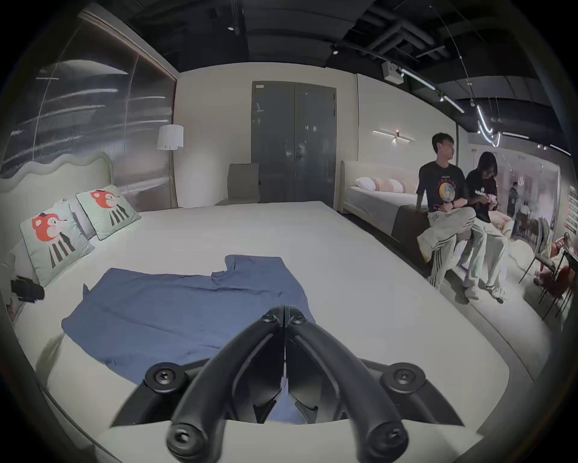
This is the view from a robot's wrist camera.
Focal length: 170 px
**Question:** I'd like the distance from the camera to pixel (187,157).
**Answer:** That's 2.34 m.

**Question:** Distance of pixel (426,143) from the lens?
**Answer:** 2.76 m from the camera.

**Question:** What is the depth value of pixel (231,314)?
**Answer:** About 0.31 m from the camera.

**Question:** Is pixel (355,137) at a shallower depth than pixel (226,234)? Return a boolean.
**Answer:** False

